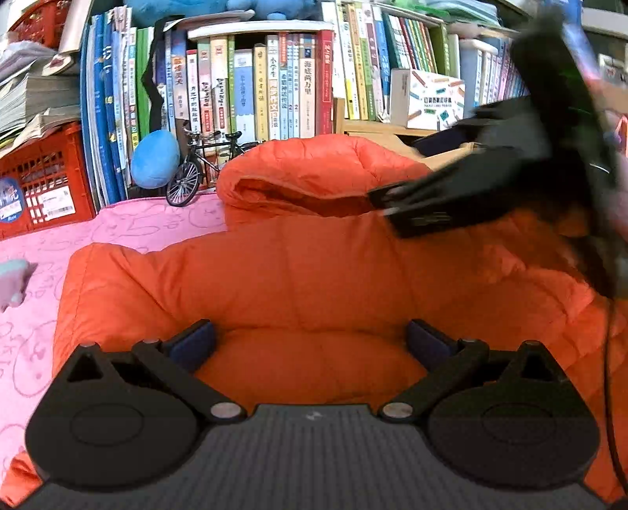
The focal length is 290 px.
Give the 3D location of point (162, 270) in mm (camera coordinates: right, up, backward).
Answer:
(-81, -9, -142)

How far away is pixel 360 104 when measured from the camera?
43.3 cm

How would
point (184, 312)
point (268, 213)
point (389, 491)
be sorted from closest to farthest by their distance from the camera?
point (389, 491), point (184, 312), point (268, 213)

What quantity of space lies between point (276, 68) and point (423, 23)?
28.5cm

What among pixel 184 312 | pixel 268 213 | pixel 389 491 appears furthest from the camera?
pixel 268 213

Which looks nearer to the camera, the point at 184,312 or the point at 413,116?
the point at 184,312

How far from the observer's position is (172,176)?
0.34 meters

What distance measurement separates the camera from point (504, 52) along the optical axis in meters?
0.37

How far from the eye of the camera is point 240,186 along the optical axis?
0.24 m

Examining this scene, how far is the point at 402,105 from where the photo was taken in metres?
0.39

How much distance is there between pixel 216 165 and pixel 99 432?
40.4 centimetres

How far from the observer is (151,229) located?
29.8cm

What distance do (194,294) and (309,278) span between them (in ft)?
0.19

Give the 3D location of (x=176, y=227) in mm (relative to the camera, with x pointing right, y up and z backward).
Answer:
(-153, 29, -302)

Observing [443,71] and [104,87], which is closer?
[104,87]

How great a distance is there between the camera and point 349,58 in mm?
390

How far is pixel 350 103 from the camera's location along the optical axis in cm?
43.0

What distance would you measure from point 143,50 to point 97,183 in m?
0.19

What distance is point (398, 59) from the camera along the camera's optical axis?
0.40 m

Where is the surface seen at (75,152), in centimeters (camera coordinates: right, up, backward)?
(-31.3, 13.3, -27.4)

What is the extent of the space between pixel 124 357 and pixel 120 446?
1.72 inches

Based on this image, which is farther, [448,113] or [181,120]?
[448,113]

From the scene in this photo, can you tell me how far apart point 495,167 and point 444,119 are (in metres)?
0.35
